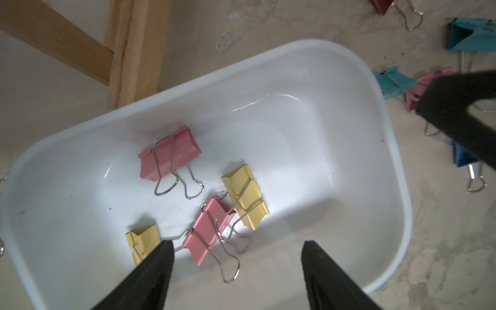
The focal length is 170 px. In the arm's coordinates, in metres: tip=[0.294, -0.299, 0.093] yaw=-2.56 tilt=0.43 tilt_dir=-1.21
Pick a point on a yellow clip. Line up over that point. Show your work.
Yellow clip: at (236, 179)
Where the gripper would land: (233, 207)
Offset right in the image: about 0.003 m
Offset up in the image: about 0.024 m
Image right, in the arm's axes = (cos(yaw), sin(yaw)) = (cos(-2.56), sin(-2.56)) = (-0.836, -0.549)
Image up, in the arm's axes = (-sin(yaw), cos(yaw)) = (0.549, -0.836)
Move = offset right * image right + offset up * image up = 0.003 * (-0.836, -0.549) + 0.024 * (0.549, -0.836) = (0.011, -0.022) m
Goal = tip + move = (0.294, -0.299) + (0.011, -0.022) = (0.305, -0.321) m
Distance to move = sqrt(0.011^2 + (-0.022)^2) = 0.025 m
Lined up before moving (within 0.02 m)? 0.025 >= 0.02, so no
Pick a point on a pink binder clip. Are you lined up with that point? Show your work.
Pink binder clip: at (176, 150)
Where the gripper would land: (233, 207)
Offset right in the image: about -0.048 m
Offset up in the image: about 0.049 m
Image right, in the arm's axes = (cos(yaw), sin(yaw)) = (cos(-2.56), sin(-2.56)) = (-0.836, -0.549)
Image up, in the arm's axes = (-sin(yaw), cos(yaw)) = (0.549, -0.836)
Move = offset right * image right + offset up * image up = -0.048 * (-0.836, -0.549) + 0.049 * (0.549, -0.836) = (0.067, -0.015) m
Goal = tip + move = (0.294, -0.299) + (0.067, -0.015) = (0.361, -0.314) m
Distance to move = sqrt(0.067^2 + (-0.015)^2) = 0.069 m
Lined up (within 0.02 m)? 0.069 >= 0.02, so no
